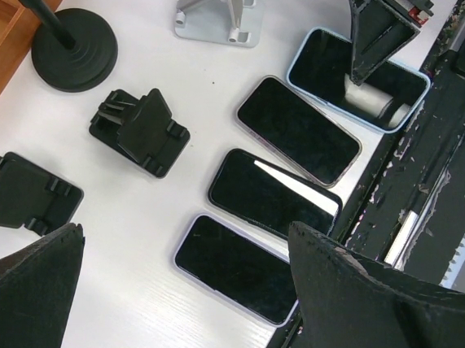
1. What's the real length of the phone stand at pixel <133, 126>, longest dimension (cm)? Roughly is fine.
11
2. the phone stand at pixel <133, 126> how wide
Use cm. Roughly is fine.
7
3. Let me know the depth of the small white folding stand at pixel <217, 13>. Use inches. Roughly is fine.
18
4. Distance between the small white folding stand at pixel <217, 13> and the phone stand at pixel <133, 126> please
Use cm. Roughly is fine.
22
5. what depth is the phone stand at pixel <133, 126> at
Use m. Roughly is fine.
0.35
